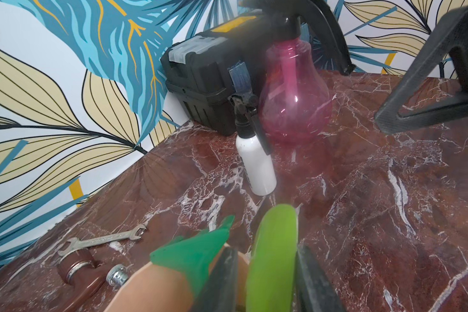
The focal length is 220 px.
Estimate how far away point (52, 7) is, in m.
0.38
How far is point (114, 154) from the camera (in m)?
0.50
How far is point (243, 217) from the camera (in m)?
0.34
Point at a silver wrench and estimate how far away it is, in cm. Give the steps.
Location: (134, 235)
Edge pixels: (68, 247), (145, 229)
Apparent size = √((145 − 68)² + (247 − 229)²) = 79 px
Actual size ≈ 13.3 cm
Distance from the camera = focal length × actual size ÷ apparent size = 220 × 13.3 ÷ 79 = 37.0 cm
